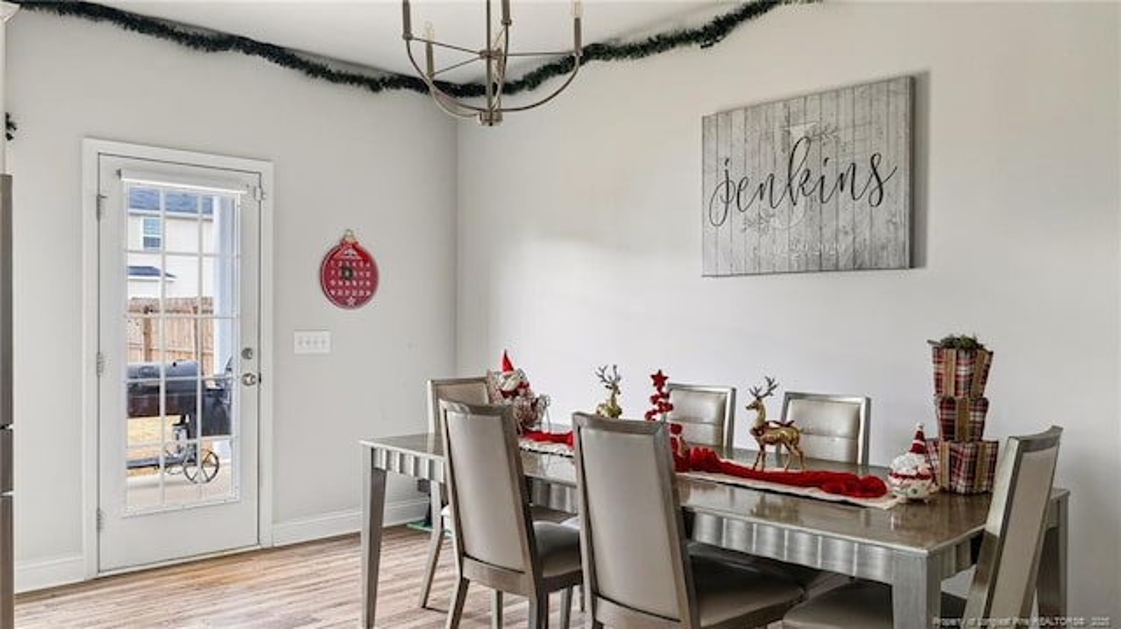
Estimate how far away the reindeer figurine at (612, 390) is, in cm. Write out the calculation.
Edge pixels: (609, 364), (609, 418)
Real size ≈ 19.2 cm
Apparent size = 418 − 364 = 54 px
Focal length ≈ 910 px
Distance from the camera = focal length × real size / apparent size = 910 × 19.2 / 54 = 323.6 cm
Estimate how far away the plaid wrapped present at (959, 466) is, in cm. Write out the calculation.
Edge pixels: (929, 451), (999, 451)
Real size ≈ 19.9 cm
Apparent size = 999 − 929 = 70 px
Distance from the camera = focal length × real size / apparent size = 910 × 19.9 / 70 = 258.7 cm
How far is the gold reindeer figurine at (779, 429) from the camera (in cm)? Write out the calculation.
Edge pixels: (775, 379), (785, 470)
Real size ≈ 28.3 cm
Apparent size = √((785 − 775)² + (470 − 379)²) = 92 px
Distance from the camera = focal length × real size / apparent size = 910 × 28.3 / 92 = 279.9 cm
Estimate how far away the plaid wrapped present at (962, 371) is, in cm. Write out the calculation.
Edge pixels: (932, 368), (991, 368)
Real size ≈ 16.8 cm
Apparent size = 991 − 932 = 59 px
Distance from the camera = focal length × real size / apparent size = 910 × 16.8 / 59 = 259.1 cm
